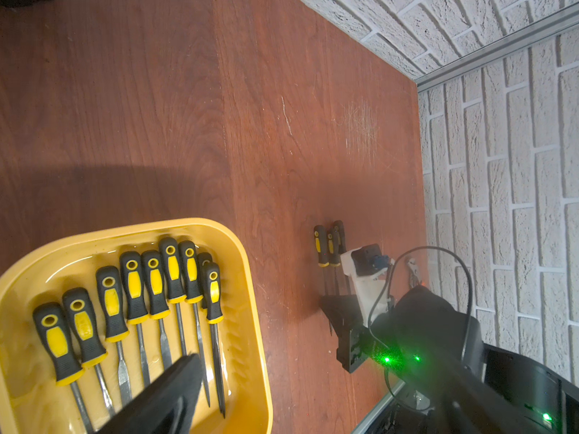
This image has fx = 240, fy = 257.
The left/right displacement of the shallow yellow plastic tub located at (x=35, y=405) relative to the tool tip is 19.8 cm left.
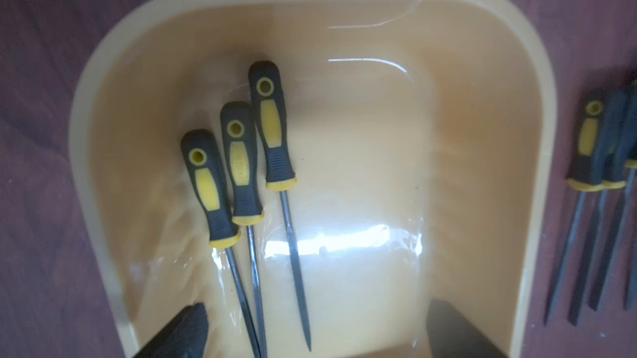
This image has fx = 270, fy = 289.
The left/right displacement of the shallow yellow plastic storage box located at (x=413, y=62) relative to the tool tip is 5.2 cm right.
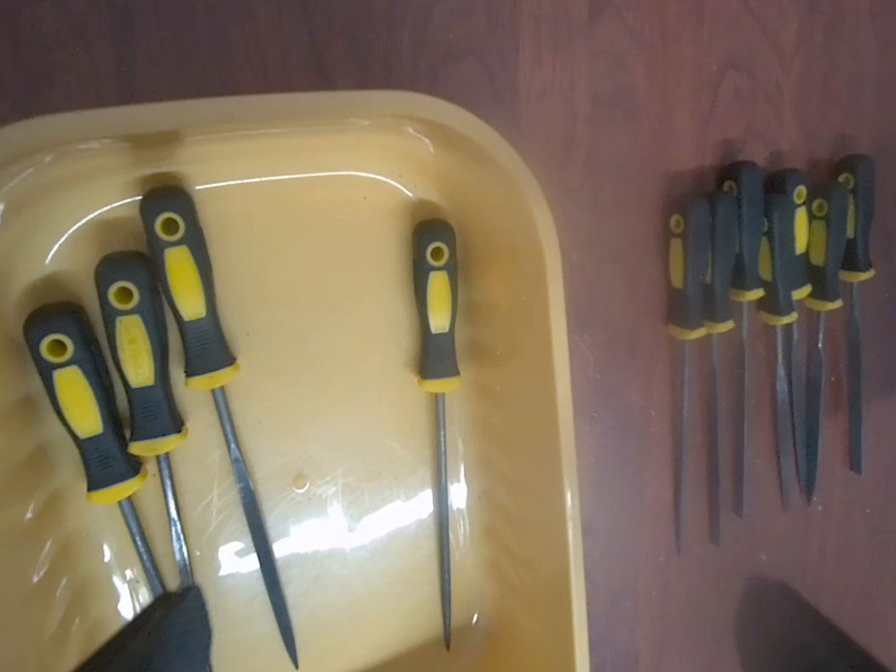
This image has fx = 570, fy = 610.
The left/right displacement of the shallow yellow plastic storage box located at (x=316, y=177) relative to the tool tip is 5.8 cm left.
